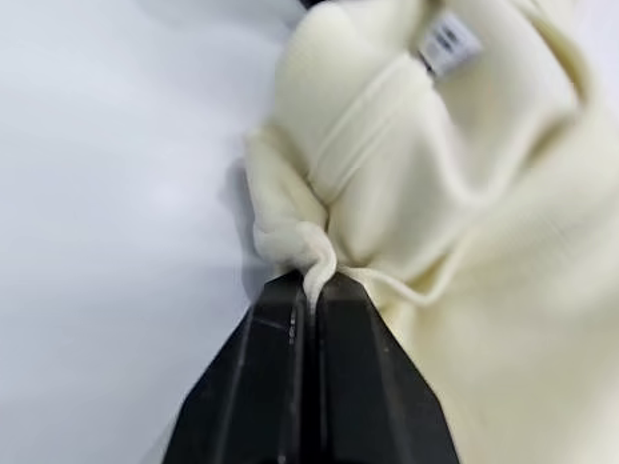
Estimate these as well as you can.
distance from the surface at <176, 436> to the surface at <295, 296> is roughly 3.0 cm
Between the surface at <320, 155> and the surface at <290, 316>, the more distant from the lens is the surface at <320, 155>.
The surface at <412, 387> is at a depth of 6.1 cm.
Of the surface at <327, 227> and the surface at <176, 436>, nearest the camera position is the surface at <176, 436>.
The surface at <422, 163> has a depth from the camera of 8.8 cm.
